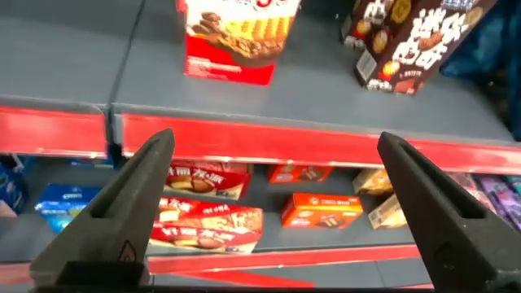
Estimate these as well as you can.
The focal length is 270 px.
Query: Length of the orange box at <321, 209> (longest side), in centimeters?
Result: About 19.5cm.
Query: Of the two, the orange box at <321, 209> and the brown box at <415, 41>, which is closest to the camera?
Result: Going with the brown box.
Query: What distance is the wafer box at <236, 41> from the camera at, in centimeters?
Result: I'd estimate 27.2cm.
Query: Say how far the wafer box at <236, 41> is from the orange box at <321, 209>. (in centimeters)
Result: I get 46.1cm.
